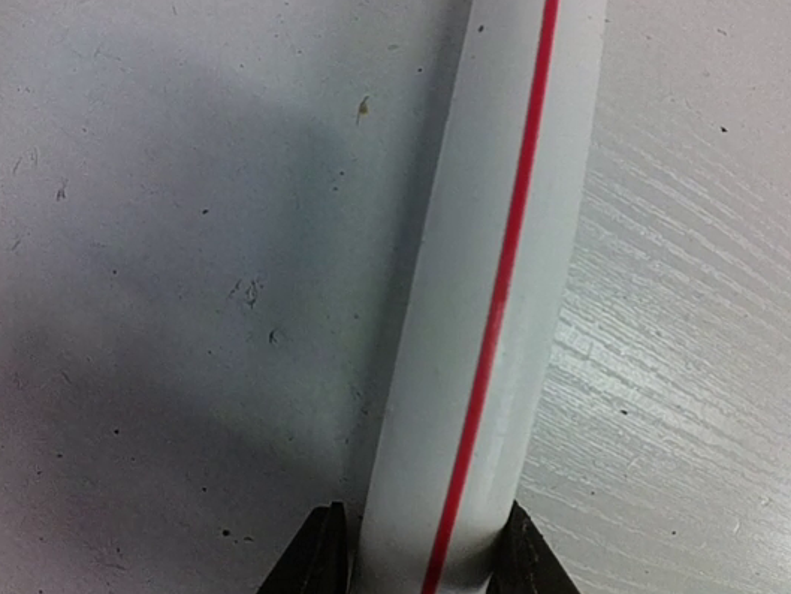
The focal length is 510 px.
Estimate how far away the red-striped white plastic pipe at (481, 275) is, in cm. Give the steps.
Real size ≈ 2.7 cm
Edge pixels: (417, 262), (560, 293)
Apparent size = √((560 - 417)² + (293 - 262)²) = 146 px
Depth = focal length · real size / apparent size = 510 · 2.7 / 146 = 9.4 cm
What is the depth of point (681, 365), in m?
0.096
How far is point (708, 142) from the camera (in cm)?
9.8
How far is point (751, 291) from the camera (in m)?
0.097
